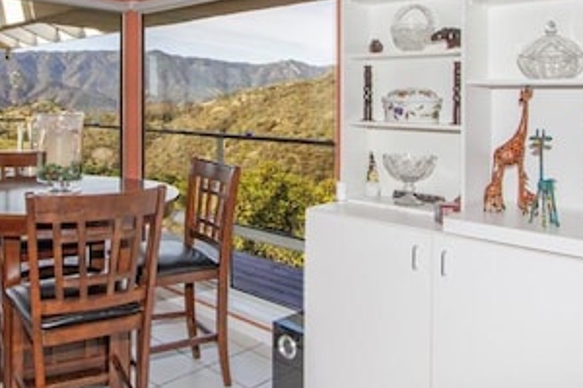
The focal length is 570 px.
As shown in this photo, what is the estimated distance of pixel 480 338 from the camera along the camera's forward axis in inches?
86.6

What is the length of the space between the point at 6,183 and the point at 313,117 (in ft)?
6.10

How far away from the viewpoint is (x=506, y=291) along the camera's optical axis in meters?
2.13

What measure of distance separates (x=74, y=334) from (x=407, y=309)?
4.16 ft

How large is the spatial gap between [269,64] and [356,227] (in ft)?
5.84

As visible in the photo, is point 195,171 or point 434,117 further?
point 195,171

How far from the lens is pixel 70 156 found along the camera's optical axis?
2995 millimetres

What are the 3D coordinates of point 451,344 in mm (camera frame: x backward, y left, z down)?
(-2276, -566, 529)

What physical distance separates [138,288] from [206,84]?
240cm

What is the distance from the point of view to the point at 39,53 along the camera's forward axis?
4345 mm

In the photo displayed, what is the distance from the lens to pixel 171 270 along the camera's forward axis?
2842 mm

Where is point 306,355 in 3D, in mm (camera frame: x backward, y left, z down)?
(-2733, -47, 709)

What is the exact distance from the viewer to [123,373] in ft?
8.10

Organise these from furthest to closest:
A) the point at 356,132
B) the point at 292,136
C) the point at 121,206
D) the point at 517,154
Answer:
1. the point at 292,136
2. the point at 356,132
3. the point at 517,154
4. the point at 121,206

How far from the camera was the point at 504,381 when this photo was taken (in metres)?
2.16

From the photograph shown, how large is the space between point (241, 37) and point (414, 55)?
1.77 metres

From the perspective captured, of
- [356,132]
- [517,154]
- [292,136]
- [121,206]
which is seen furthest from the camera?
[292,136]

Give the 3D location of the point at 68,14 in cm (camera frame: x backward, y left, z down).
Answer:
(-423, 177, -142)

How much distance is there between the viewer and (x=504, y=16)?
2.51 m

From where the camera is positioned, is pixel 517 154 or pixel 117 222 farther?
pixel 517 154

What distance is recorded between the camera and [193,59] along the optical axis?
14.2 ft

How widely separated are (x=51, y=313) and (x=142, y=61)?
2818 mm

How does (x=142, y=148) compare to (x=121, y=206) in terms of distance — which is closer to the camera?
(x=121, y=206)
